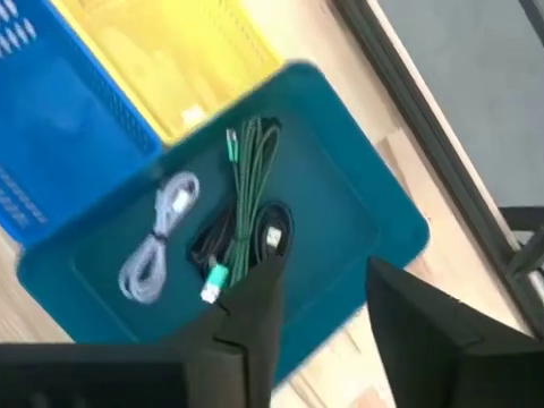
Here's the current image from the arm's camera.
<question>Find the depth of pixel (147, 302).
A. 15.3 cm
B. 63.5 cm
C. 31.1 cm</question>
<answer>C.</answer>
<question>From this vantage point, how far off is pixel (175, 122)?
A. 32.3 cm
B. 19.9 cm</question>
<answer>A.</answer>
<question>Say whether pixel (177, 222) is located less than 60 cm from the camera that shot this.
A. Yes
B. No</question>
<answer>A.</answer>
